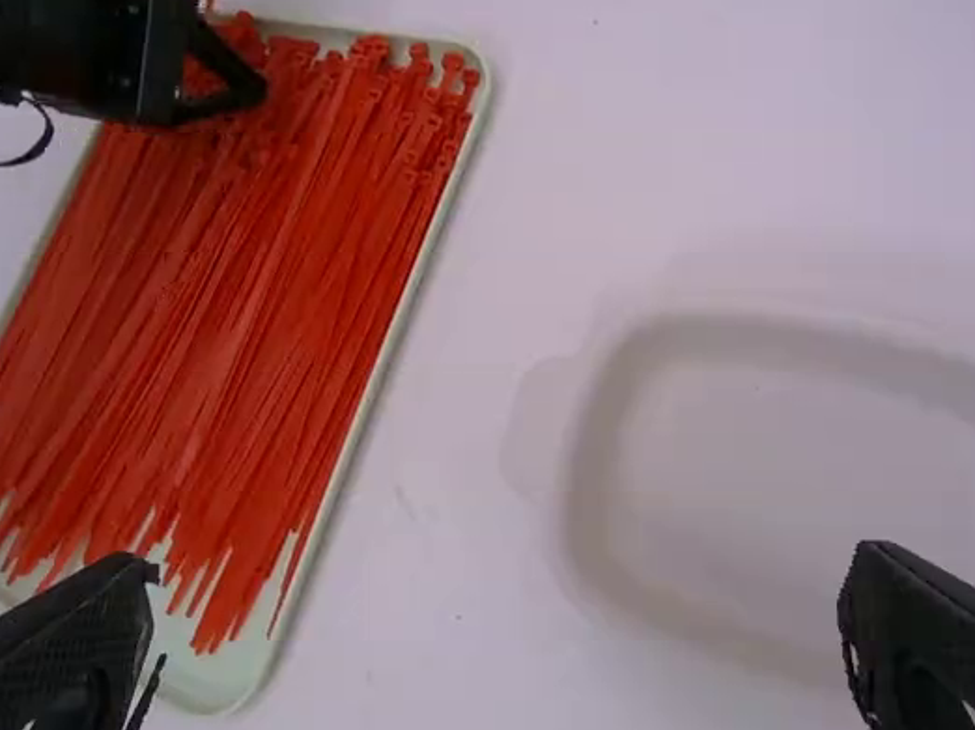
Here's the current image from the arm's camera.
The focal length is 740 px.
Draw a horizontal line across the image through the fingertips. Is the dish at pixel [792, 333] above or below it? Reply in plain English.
The dish at pixel [792, 333] appears above the fingertips in the image.

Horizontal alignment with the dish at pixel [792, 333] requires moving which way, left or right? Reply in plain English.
Relative to my fingers, the dish at pixel [792, 333] is on my right.

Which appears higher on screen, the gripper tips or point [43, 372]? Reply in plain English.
Point [43, 372] is higher in the camera image.

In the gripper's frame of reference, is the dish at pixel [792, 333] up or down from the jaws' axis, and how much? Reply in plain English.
In the gripper's frame, the vertical correction needed to align with the dish at pixel [792, 333] is 0.065 m down.

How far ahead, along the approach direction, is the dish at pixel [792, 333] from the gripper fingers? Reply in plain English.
In the gripper's forward direction, the gap from the tips to the dish at pixel [792, 333] measures 0.202 m.

